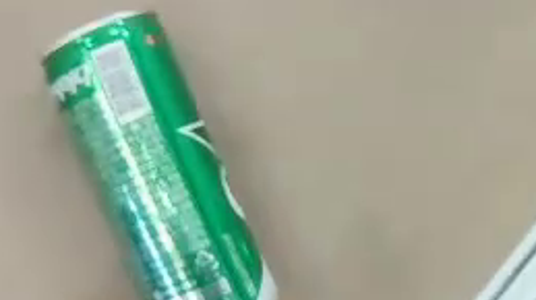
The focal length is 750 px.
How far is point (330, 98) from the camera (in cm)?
34.5
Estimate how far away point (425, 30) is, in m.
0.360
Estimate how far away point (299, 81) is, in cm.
34.1
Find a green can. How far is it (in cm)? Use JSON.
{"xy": [121, 92], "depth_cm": 27.0}
